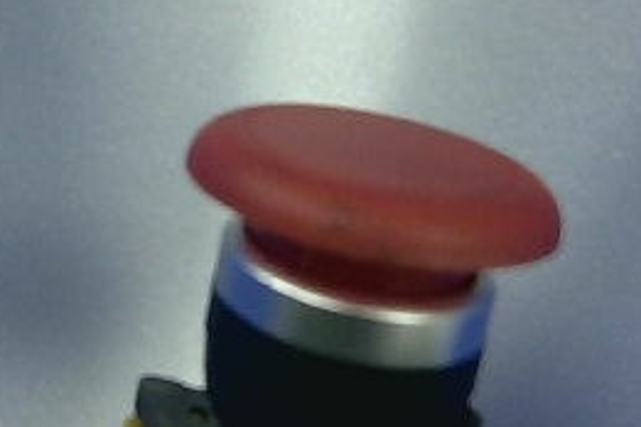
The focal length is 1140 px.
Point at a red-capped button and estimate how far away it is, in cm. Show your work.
Pixel: (372, 204)
Edges: (191, 169), (557, 242)
Size in the image = sqrt((557 - 191)**2 + (242 - 169)**2) = 373 px
Actual size ~ 4.2 cm
Distance from the camera = focal length * actual size / size in the image = 1140 * 4.2 / 373 = 12.8 cm
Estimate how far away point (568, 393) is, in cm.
18.8
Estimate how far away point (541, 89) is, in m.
0.180
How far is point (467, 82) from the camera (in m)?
0.180
